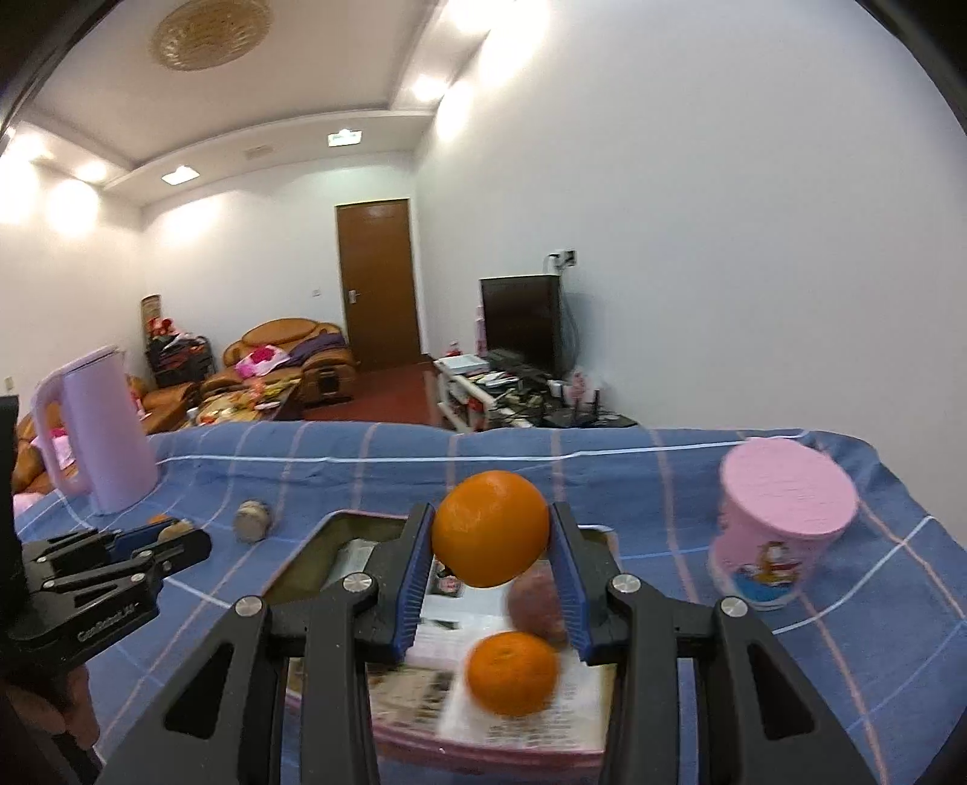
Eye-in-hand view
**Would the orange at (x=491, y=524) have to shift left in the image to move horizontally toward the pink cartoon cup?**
no

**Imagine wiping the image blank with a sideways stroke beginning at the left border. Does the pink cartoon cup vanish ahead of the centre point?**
no

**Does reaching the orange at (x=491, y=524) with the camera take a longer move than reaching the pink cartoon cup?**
no

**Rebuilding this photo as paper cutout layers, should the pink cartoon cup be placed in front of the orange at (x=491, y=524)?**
no

